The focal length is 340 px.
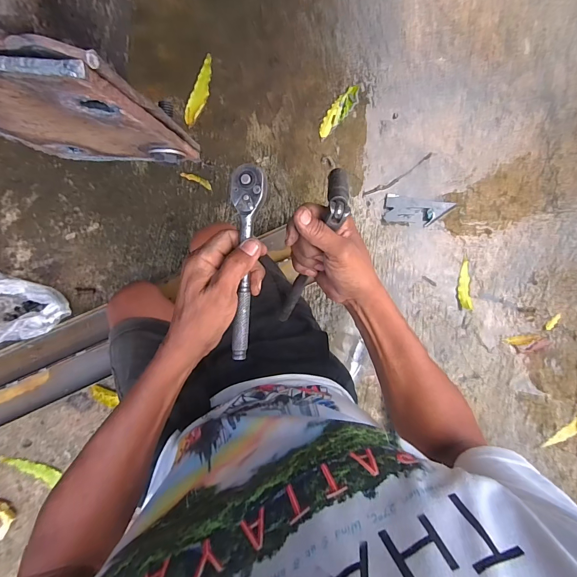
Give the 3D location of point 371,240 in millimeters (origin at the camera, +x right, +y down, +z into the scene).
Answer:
(212, -124, 850)

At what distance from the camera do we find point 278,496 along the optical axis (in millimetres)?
251

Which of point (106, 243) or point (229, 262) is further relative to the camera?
point (106, 243)

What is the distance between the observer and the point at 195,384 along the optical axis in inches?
21.08

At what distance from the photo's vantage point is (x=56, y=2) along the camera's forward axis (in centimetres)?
16.4

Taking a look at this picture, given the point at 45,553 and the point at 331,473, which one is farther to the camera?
the point at 45,553

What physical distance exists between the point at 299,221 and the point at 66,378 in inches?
27.89

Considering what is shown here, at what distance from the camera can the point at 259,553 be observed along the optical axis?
22.2 centimetres

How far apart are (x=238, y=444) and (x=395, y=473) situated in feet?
0.523

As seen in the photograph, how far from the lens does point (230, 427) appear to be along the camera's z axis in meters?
0.366

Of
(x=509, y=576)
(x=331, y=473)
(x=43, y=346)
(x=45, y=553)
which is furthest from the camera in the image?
(x=43, y=346)

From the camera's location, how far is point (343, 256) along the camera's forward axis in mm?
340

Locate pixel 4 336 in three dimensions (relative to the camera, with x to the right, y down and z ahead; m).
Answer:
(-0.598, 0.099, 0.738)

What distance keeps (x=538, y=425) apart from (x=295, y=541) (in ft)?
2.832

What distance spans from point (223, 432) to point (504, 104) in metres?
1.061

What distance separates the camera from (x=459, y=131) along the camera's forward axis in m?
0.878

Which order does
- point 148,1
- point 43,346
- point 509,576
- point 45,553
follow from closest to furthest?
1. point 509,576
2. point 45,553
3. point 43,346
4. point 148,1

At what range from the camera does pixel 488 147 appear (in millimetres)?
877

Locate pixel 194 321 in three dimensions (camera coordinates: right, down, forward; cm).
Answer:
(-8.7, 3.0, 31.7)

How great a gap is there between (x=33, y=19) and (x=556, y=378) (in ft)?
3.583

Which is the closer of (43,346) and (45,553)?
(45,553)

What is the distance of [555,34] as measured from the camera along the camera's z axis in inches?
35.36

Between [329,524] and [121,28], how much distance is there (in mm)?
343
